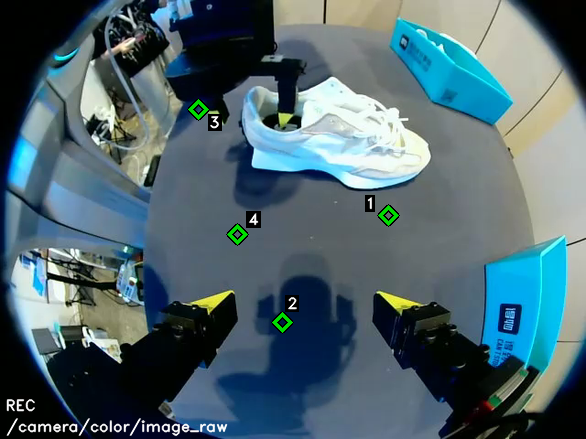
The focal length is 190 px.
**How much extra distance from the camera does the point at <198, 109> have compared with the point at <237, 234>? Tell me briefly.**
7.2 cm farther.

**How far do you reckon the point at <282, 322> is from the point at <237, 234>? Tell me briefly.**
approx 14.2 cm

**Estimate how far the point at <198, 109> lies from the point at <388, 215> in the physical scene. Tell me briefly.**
Straight line: 45.8 cm.

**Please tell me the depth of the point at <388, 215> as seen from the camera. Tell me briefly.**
27.2 cm or so.

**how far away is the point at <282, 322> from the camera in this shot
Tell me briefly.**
About 23.9 cm.

